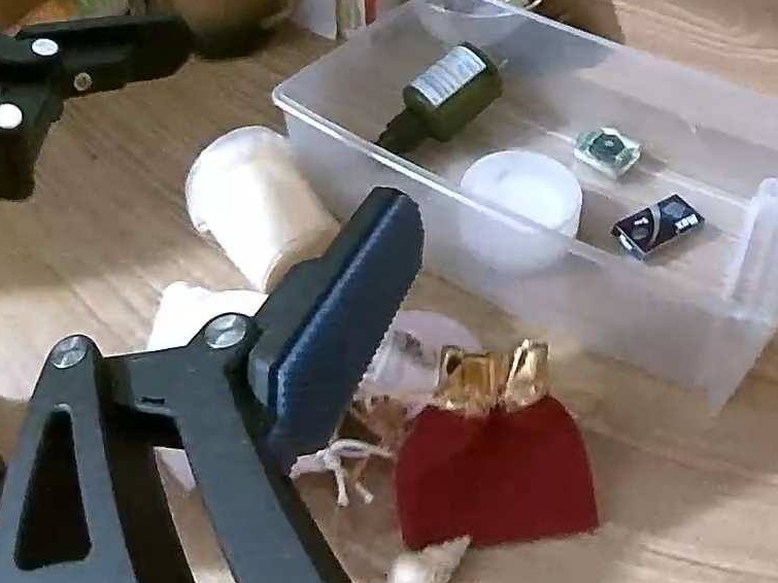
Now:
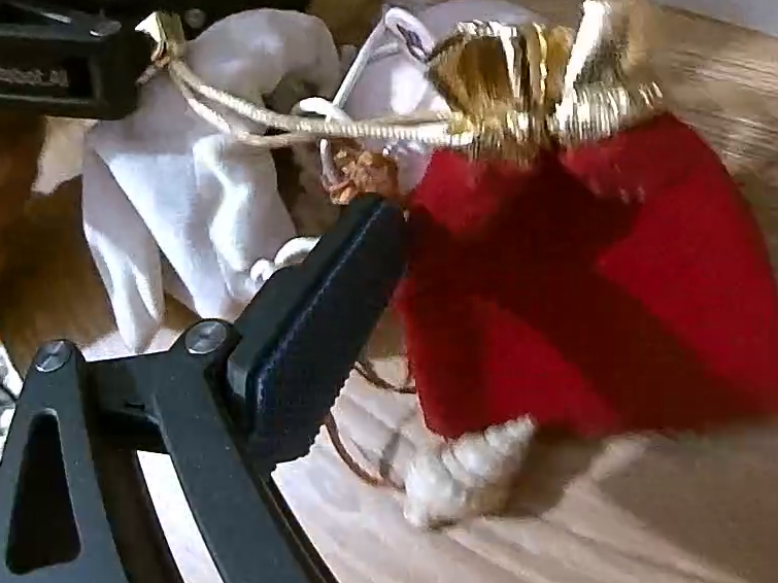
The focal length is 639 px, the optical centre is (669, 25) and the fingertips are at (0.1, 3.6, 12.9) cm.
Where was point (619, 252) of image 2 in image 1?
[520, 459]
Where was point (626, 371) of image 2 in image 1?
[519, 513]
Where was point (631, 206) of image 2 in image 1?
[528, 437]
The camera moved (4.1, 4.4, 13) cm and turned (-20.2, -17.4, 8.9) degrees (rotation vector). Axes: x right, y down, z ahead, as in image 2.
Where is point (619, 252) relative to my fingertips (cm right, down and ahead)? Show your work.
Same point in image 1: (520, 459)
Lens distortion: too large to triangulate
Depth: about 11.2 cm
Right of the camera: about -0.9 cm
Down from the camera: about 4.2 cm
From the fingertips = (right, down, depth) - fingertips = (-0.9, 4.2, 11.2) - (0.1, 3.6, 12.9) = (-1.0, 0.6, -1.7) cm
Between the fingers? yes
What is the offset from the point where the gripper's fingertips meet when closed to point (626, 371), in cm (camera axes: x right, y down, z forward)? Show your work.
Same point in image 1: (519, 513)
Lens distortion: too large to triangulate
Depth: about 11.0 cm
Right of the camera: about -0.8 cm
Down from the camera: about 6.7 cm
From the fingertips = (right, down, depth) - fingertips = (-0.8, 6.7, 11.0) - (0.1, 3.6, 12.9) = (-0.9, 3.1, -1.9) cm
Between the fingers? no
